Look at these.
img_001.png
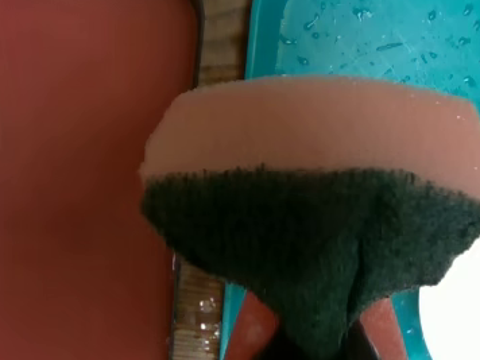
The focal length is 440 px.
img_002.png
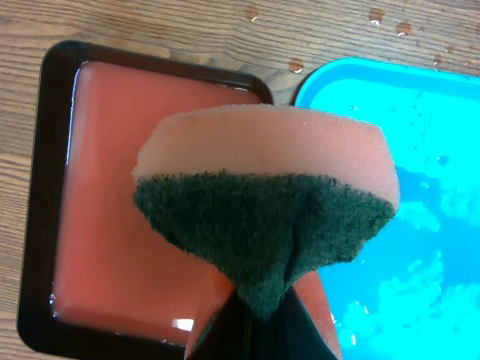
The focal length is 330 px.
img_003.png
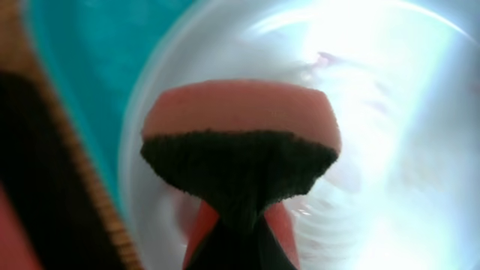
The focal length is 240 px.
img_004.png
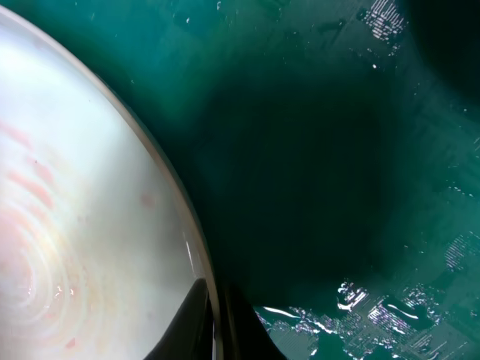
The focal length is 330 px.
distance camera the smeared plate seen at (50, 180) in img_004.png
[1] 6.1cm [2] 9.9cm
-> 2
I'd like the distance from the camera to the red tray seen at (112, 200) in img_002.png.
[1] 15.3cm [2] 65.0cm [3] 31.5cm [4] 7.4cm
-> 3
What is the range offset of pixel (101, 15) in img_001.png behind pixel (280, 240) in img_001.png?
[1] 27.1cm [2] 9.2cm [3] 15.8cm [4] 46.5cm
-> 3
